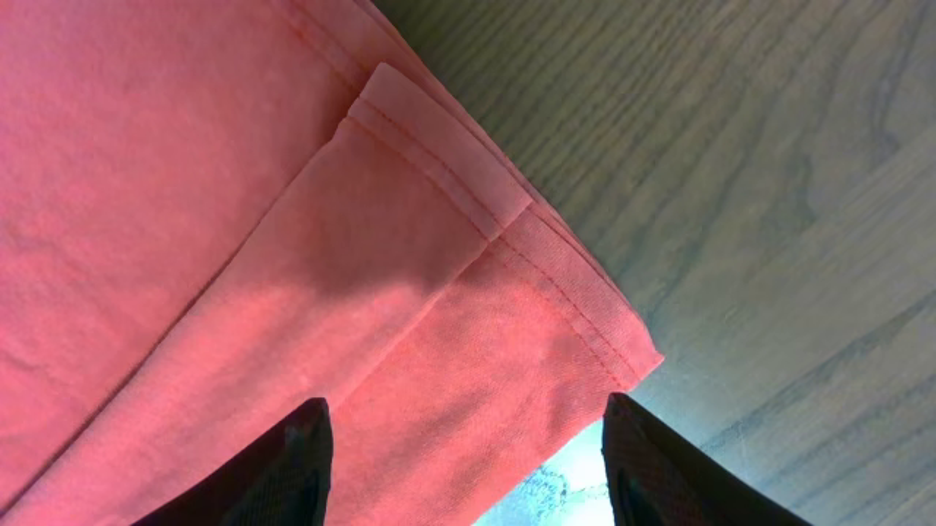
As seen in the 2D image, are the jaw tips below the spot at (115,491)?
No.

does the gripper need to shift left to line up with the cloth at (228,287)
Yes.

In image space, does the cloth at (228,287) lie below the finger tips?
No.

